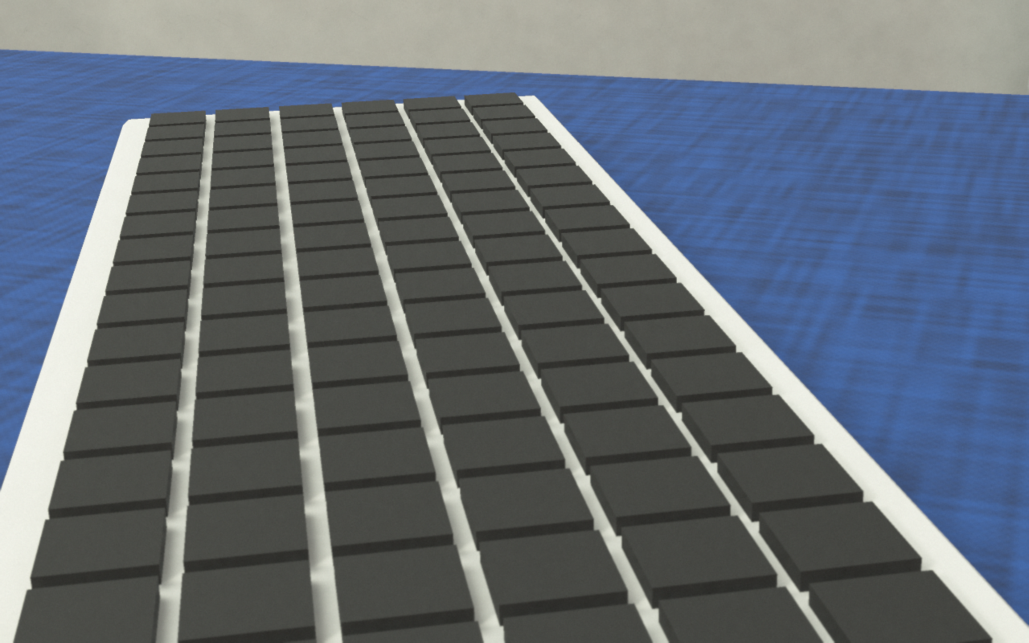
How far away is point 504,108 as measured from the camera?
445 millimetres

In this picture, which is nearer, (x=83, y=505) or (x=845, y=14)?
(x=83, y=505)

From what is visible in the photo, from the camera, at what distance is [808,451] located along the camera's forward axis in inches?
8.59

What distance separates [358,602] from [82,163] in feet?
1.039

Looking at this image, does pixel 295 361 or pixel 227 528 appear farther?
pixel 295 361

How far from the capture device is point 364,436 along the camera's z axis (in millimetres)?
227

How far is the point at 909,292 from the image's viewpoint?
333mm

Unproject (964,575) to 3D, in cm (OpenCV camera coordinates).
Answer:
(5.7, 3.2, 19.0)

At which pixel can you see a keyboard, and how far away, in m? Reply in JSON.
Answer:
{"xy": [433, 412], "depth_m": 0.242}

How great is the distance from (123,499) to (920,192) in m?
0.268

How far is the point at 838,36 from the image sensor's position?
8.152ft

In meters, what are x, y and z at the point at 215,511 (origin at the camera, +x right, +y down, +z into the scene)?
(-0.041, 0.026, 0.205)

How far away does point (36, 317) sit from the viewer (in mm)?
331

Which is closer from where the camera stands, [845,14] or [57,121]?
[57,121]

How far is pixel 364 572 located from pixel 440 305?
0.100 m

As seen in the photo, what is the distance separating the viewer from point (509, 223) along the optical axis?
33.2 centimetres

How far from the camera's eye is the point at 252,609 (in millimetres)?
180

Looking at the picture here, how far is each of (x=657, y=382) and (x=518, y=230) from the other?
0.279 feet
